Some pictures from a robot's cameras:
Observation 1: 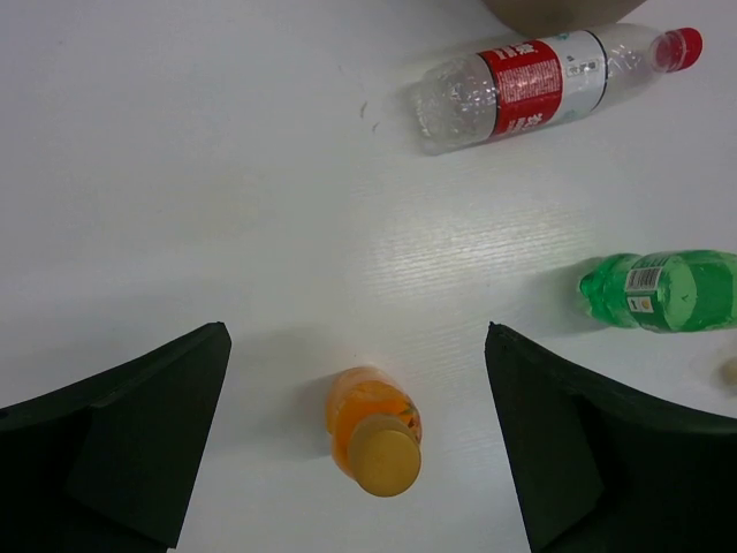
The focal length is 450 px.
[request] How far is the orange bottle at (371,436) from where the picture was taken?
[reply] Around 244 mm.
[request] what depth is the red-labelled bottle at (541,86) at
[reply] Around 321 mm.
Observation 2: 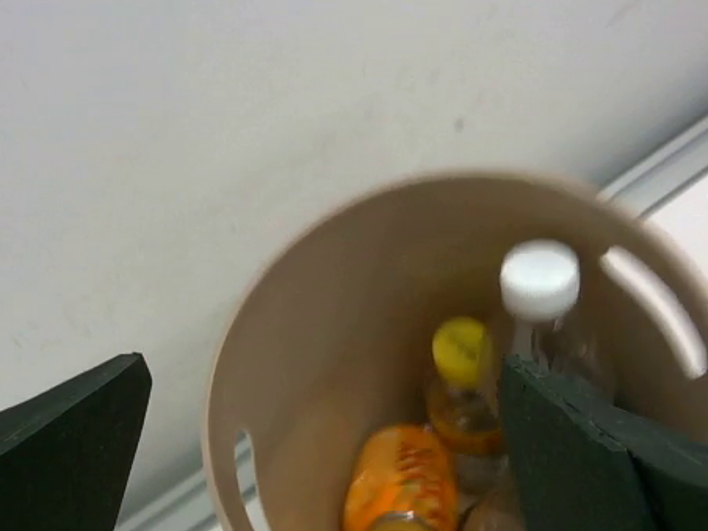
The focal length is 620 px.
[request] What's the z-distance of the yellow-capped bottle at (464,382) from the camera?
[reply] Around 325 mm.
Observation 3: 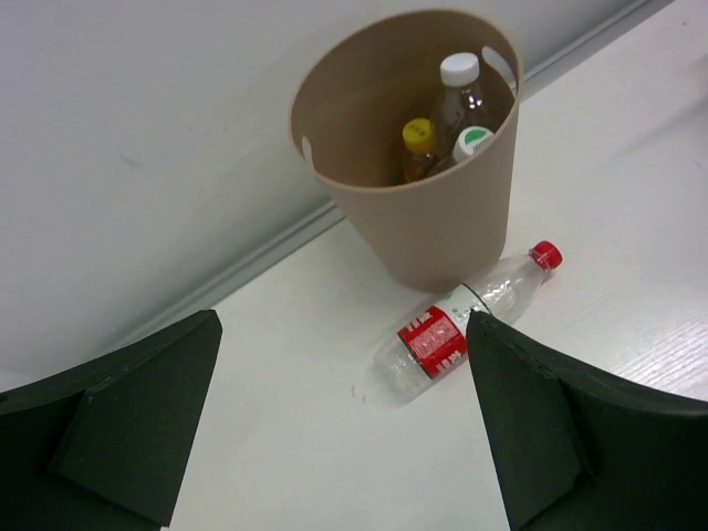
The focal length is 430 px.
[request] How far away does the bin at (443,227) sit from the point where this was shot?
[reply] Around 367 mm.
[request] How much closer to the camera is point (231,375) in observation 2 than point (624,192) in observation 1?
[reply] 137 mm.
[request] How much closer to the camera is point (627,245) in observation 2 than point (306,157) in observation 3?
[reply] 141 mm.
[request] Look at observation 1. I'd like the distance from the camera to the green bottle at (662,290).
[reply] Around 289 mm.
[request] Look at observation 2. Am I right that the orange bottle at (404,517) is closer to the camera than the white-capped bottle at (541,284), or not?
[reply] No.
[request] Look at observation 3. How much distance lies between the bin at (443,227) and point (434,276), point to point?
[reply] Around 110 mm.
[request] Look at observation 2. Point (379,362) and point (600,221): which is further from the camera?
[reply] Point (379,362).
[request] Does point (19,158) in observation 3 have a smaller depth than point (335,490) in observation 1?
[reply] No.
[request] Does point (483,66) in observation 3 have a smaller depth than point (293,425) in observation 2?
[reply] No.
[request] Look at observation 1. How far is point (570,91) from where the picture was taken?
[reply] Around 328 mm.
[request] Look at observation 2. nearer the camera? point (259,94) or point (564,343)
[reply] Point (564,343).
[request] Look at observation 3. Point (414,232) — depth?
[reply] Around 372 mm.
